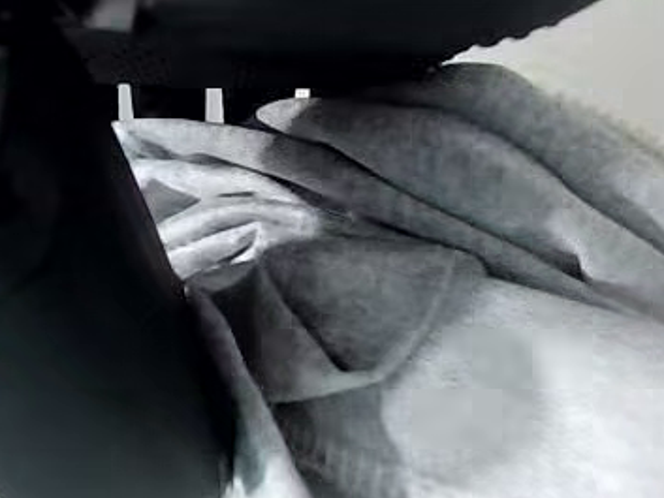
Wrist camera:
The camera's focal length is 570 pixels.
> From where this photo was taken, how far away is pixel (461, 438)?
Roughly 8.1 cm from the viewpoint.
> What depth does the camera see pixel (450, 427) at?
I'd estimate 8.2 cm.
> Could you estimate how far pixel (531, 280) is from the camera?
9.3 cm.
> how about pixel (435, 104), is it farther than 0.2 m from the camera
No
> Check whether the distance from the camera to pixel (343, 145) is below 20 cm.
Yes
